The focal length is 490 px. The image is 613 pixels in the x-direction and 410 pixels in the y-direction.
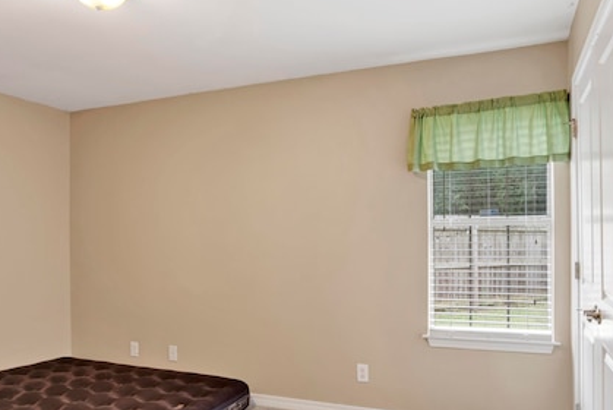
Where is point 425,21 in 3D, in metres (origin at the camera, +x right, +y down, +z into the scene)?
(0.67, -1.03, 2.81)

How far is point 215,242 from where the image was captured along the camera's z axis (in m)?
3.98

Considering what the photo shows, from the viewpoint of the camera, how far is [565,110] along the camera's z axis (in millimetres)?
2904

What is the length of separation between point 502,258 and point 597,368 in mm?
1174

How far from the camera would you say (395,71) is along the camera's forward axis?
136 inches

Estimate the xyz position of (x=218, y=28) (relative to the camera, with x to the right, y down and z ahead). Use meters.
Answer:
(-0.50, -1.01, 2.89)

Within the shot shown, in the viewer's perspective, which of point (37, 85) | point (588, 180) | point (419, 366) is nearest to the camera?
point (588, 180)

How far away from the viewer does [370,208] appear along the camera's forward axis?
11.4 feet

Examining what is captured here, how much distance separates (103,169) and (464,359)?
3464 mm

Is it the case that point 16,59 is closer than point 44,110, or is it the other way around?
point 16,59

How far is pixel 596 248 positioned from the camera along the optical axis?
2.02m

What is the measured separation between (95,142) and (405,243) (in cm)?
300

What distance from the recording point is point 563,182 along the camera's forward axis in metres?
2.98

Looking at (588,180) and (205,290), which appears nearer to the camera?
(588,180)

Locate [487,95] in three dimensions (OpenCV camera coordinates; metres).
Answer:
(1.18, -0.70, 3.20)

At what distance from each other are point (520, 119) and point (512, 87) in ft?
0.84

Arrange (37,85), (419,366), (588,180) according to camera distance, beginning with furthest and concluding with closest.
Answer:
(37,85) > (419,366) > (588,180)

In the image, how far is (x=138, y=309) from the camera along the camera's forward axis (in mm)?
4275

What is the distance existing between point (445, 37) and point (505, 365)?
2.09 meters

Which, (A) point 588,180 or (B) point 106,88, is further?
(B) point 106,88

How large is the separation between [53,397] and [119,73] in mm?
2316

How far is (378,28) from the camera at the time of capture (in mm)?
2897

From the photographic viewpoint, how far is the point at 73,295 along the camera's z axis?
4585mm
